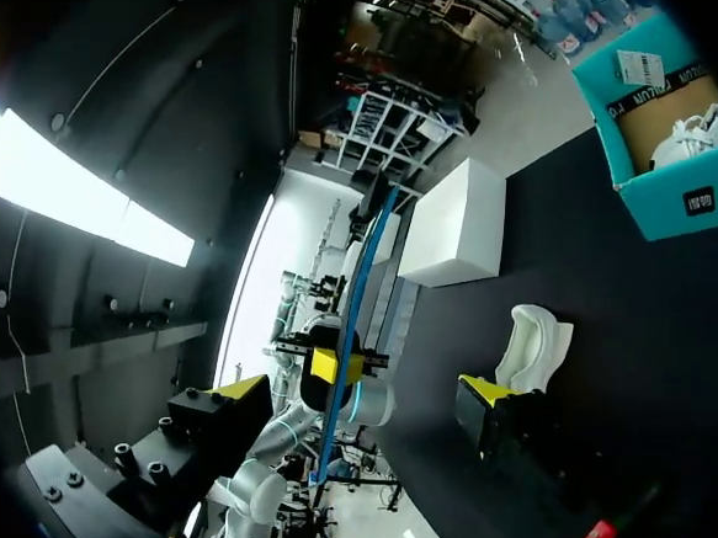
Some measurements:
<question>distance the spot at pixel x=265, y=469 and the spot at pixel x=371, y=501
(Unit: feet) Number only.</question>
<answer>8.5</answer>
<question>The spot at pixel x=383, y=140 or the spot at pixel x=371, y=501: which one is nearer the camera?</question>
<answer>spot at pixel x=371, y=501</answer>
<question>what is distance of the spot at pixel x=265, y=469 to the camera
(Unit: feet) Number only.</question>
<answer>1.3</answer>
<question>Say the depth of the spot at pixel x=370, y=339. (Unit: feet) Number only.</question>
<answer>4.9</answer>
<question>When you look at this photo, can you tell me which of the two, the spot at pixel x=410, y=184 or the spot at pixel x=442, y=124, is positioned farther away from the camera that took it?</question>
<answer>spot at pixel x=410, y=184</answer>
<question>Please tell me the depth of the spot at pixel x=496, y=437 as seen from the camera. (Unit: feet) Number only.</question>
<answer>0.2</answer>
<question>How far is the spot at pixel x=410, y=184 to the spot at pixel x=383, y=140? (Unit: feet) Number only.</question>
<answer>3.3</answer>
